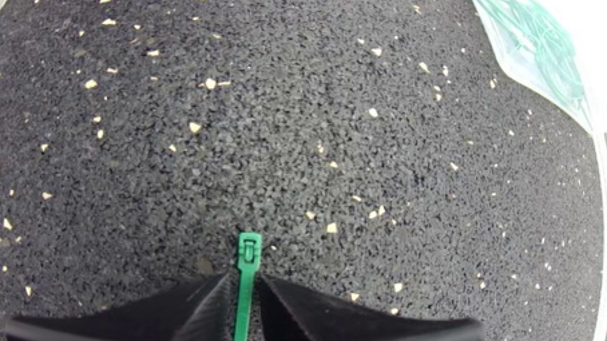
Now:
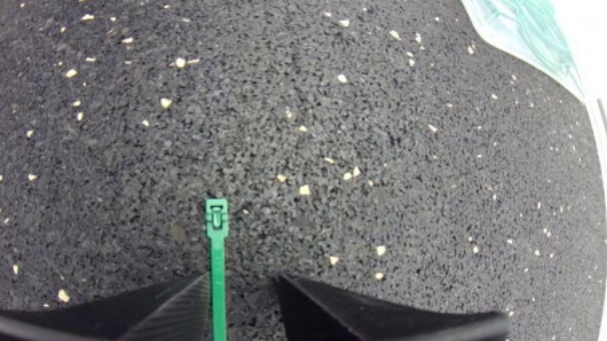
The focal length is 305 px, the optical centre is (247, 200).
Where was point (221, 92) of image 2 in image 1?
[253, 121]
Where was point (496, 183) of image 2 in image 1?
[507, 221]
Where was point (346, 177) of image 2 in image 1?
[372, 215]
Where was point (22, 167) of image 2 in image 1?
[35, 184]
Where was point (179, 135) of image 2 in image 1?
[209, 164]
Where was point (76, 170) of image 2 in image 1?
[96, 193]
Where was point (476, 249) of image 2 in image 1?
[483, 284]
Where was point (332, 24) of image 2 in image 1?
[365, 53]
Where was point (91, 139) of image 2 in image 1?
[113, 161]
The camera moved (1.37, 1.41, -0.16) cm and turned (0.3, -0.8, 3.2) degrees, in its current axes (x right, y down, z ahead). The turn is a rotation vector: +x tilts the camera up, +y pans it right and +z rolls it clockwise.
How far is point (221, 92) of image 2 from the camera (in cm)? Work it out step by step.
Match in image 1: (253, 121)
Lens distortion: small
With the camera's turn undone = (253, 121) rotated by (-0.3, 0.8, -3.2) degrees = (253, 122)
Shift in x = 253 - 221 = 32 px
Pixels from centre = 253 - 247 = 6 px
Depth = (focal length × move right - pixels from centre × move ahead) / shift = (305 × 1.37 - 6 × (-0.16)) / 32 = (417.85 - (-0.96)) / 32 = 418.81 / 32 = 13.1 cm
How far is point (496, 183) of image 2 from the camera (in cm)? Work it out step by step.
Match in image 1: (507, 221)
Lens distortion: too large to triangulate
Depth by eye ≈ 13.3 cm
